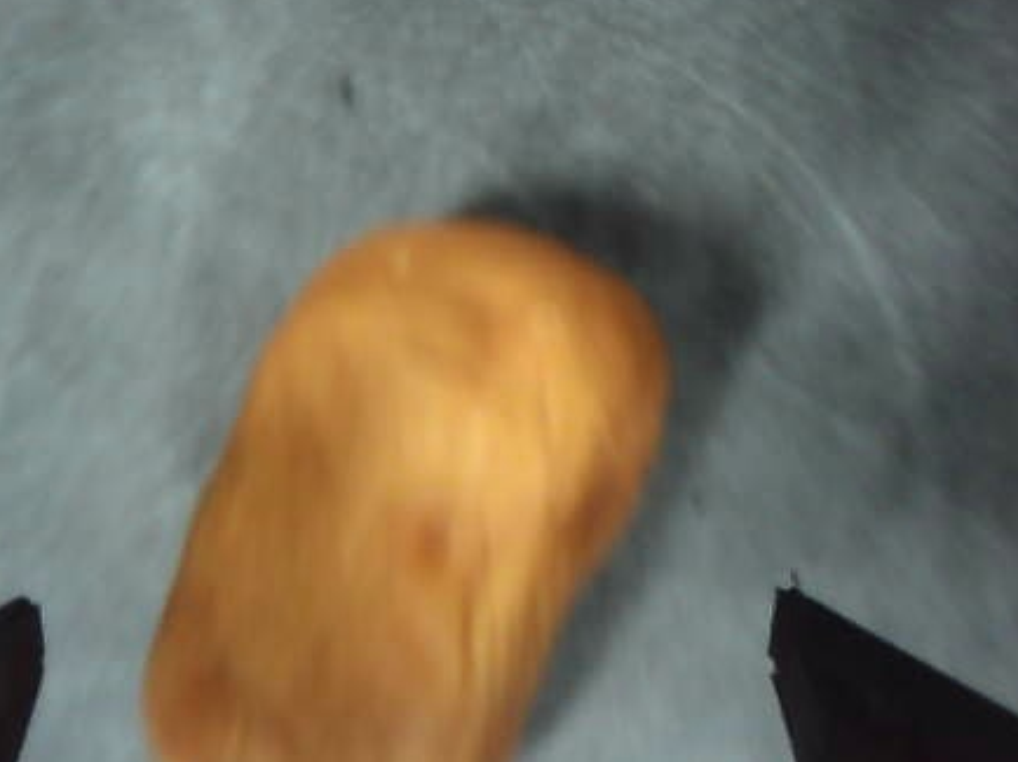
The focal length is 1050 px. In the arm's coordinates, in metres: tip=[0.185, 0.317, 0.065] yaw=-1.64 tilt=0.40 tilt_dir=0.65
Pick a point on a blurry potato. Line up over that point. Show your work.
Blurry potato: pixel (411, 554)
Spot straight below the gripper: (414, 630)
Offset right in the image ≈ 0.002 m
Offset up in the image ≈ 0.011 m
Image right, in the arm's axes = (cos(yaw), sin(yaw)) = (cos(-1.64), sin(-1.64)) = (-0.069, -0.998)
Image up, in the arm's axes = (-sin(yaw), cos(yaw)) = (0.998, -0.069)
Move = offset right × image right + offset up × image up = 0.002 × (-0.069, -0.998) + 0.011 × (0.998, -0.069) = (0.011, -0.003) m
New position = tip + move = (0.185, 0.317) + (0.011, -0.003) = (0.196, 0.314) m
Distance to move = √(0.011² + (-0.003)²) = 0.011 m
Lined up before moving (within 0.02 m)? 0.011 < 0.02, so yes
